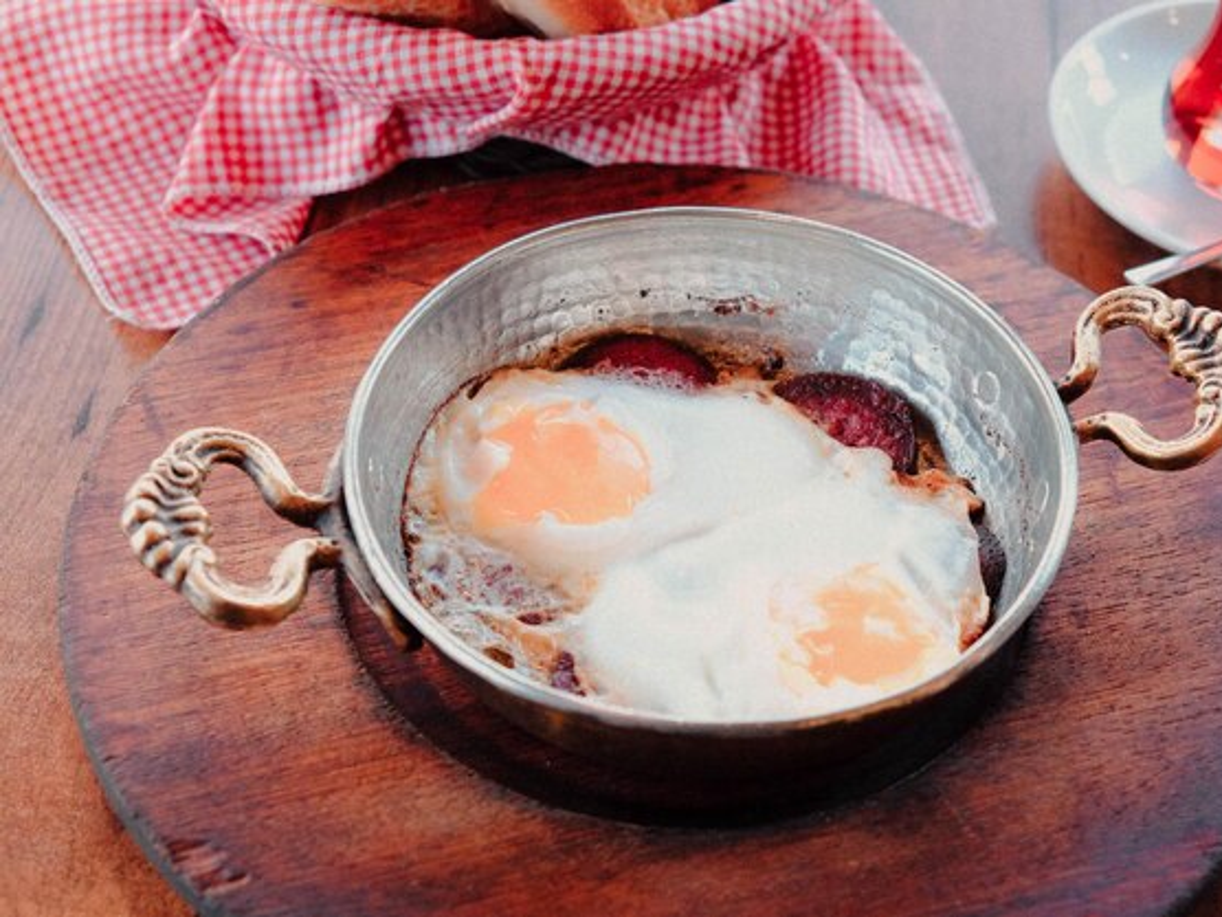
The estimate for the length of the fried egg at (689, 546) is 5 inches.
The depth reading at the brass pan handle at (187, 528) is 18 inches.
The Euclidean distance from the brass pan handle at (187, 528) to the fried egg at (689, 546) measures 5 inches.
